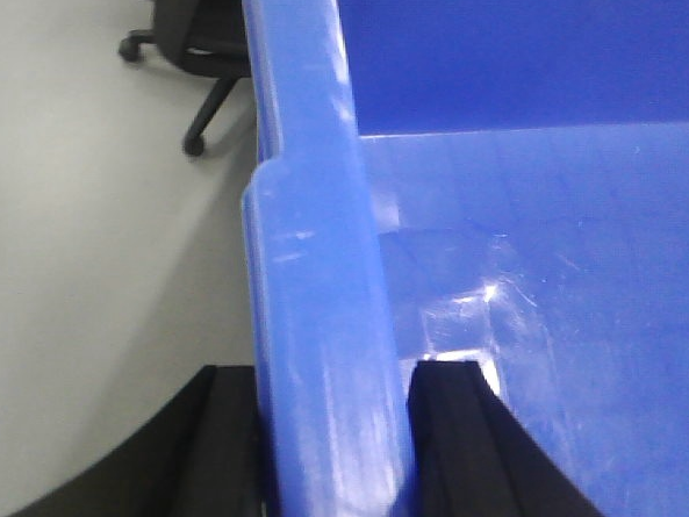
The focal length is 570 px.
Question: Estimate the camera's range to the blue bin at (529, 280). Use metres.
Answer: 0.295 metres

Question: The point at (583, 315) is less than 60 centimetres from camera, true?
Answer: yes

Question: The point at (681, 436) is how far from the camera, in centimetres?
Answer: 28.4 centimetres

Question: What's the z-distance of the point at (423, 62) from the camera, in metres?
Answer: 0.257 metres

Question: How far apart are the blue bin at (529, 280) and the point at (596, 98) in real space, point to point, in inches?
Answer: 4.1 inches

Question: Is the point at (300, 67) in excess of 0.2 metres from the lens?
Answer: no

